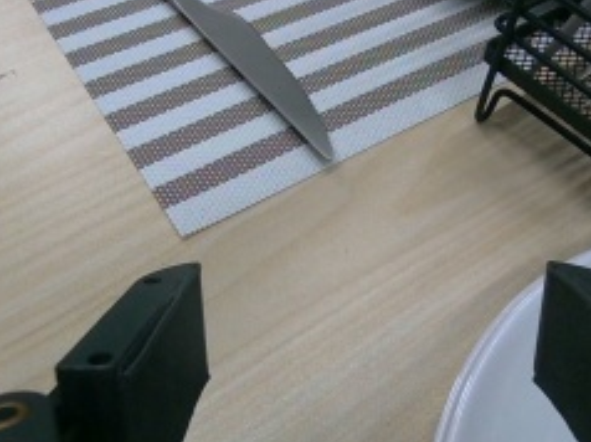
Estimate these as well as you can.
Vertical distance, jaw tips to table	0.05 meters.
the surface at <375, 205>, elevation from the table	0.00 meters.
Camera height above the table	0.15 meters.
